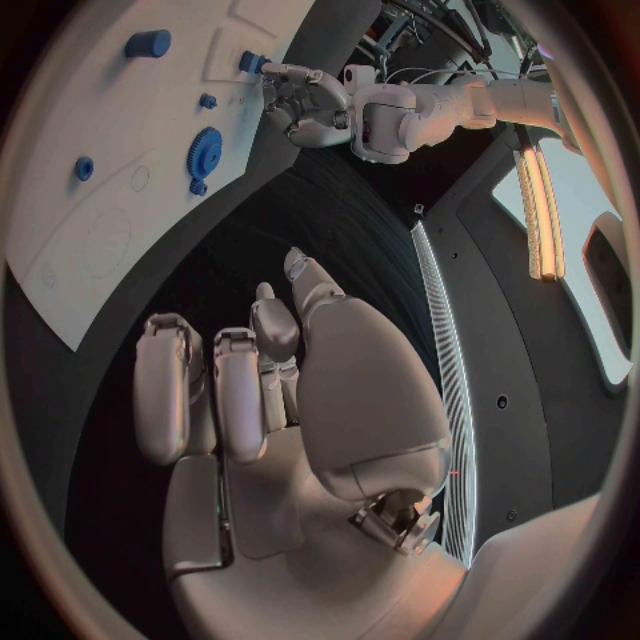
camera to point (358, 264) distance pls
Give it in m. Roughly is fine. 1.3 m
For the gear at pixel (203, 150) and point (194, 187), which is farther from the camera? point (194, 187)
Has point (424, 154) got more than 5 m of space between it and the camera? Yes or no? no
